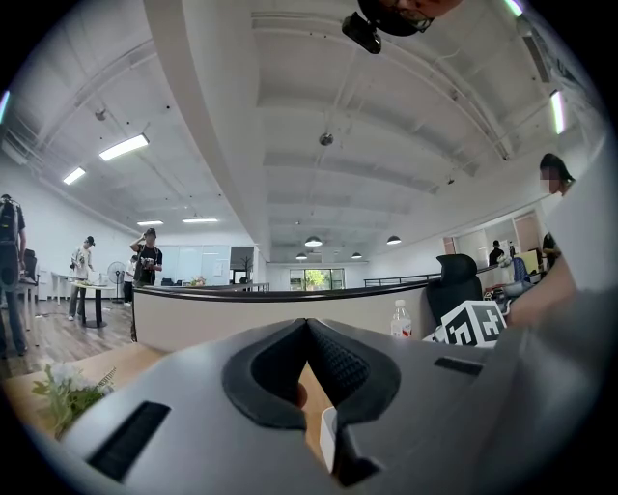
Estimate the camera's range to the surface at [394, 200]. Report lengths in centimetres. It's 421.1 centimetres away.
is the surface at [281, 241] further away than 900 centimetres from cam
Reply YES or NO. NO
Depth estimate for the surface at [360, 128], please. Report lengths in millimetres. The surface at [360, 128] sits about 2075 millimetres away.
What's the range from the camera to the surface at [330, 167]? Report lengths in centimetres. Approximately 305.3 centimetres.
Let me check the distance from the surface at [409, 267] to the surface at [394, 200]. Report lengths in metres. Close to 2.399 metres.
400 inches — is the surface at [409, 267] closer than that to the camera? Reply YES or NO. YES
